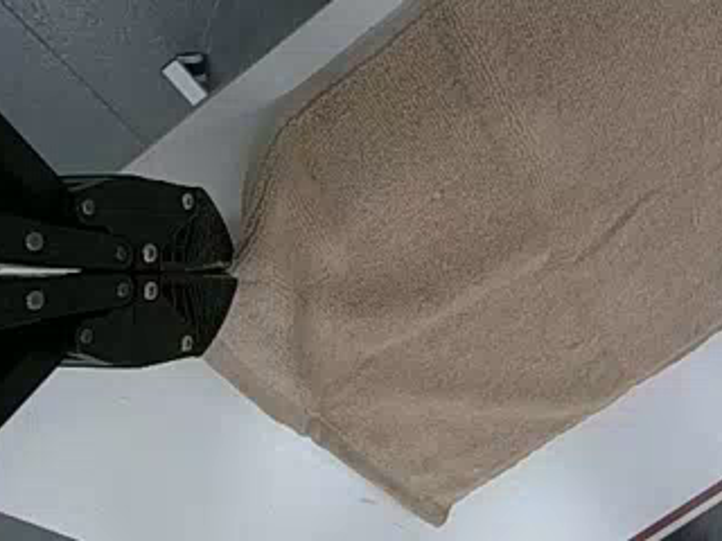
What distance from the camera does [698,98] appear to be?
25.9 cm

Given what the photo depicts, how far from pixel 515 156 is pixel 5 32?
3.222 feet

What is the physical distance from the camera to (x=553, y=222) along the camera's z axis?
0.280 m

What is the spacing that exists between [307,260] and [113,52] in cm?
87.2

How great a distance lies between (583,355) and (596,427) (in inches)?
3.81

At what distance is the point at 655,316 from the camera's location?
34.1cm

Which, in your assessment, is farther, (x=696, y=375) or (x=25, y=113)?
(x=25, y=113)

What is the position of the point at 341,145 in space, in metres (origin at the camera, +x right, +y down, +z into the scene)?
(-0.009, -0.060, 0.236)

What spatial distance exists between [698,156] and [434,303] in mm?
183

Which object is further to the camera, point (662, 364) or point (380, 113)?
point (662, 364)

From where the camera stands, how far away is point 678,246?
0.310m

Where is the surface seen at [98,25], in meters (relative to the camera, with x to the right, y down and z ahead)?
(-0.460, -0.431, 0.892)

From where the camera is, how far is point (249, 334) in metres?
0.276

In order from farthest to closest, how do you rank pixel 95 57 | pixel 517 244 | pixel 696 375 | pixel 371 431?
pixel 95 57, pixel 696 375, pixel 371 431, pixel 517 244

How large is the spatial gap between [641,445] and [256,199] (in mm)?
411

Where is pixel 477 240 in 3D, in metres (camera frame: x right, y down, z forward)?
(0.066, -0.017, 0.275)

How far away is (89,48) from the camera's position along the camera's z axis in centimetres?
90.7

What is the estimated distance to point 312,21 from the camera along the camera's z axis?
0.208 m

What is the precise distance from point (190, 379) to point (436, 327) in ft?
0.481

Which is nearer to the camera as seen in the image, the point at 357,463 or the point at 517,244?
the point at 517,244

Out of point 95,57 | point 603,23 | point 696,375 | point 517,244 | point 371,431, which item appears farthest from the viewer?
point 95,57

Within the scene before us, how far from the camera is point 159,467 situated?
0.314 metres

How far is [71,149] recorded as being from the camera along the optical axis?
3.241 ft
